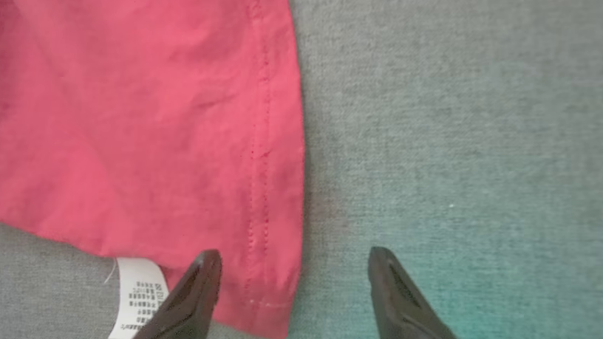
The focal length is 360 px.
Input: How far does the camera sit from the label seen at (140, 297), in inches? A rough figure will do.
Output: About 5 inches.
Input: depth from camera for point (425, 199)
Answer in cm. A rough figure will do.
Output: About 13 centimetres.
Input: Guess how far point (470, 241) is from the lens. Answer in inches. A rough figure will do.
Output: About 5 inches.
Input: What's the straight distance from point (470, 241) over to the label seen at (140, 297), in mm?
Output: About 123 millimetres.
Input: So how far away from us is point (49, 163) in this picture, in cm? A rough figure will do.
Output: About 16 centimetres.
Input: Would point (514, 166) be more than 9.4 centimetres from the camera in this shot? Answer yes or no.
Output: Yes.
